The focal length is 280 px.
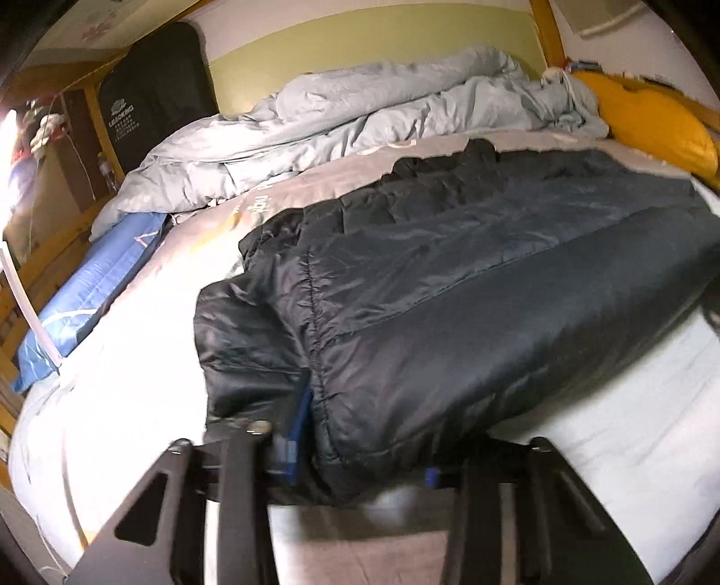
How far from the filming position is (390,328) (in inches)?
3.98

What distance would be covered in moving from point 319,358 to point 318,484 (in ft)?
0.16

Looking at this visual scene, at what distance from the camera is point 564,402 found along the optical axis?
3.96 inches

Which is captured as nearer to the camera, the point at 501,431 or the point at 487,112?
the point at 501,431

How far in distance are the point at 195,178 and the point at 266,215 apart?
389mm

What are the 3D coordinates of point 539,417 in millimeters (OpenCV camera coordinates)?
(84, 54, 102)

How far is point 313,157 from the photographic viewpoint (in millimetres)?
591

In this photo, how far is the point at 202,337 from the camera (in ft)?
0.40

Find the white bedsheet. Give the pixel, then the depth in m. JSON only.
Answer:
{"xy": [135, 360], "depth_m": 0.223}

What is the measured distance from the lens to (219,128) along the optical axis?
553 mm

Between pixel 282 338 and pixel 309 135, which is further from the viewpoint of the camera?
pixel 309 135

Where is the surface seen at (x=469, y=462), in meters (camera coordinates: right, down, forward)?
(0.032, 0.046, 0.066)

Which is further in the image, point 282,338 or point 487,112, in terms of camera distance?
point 487,112

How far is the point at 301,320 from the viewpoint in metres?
0.12

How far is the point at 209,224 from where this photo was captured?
1.803ft

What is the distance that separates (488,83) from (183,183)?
0.91m

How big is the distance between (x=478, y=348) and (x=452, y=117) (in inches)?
27.12

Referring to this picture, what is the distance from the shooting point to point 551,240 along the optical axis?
0.10 metres

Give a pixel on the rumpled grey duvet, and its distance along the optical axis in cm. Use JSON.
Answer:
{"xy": [360, 121], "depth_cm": 57.6}
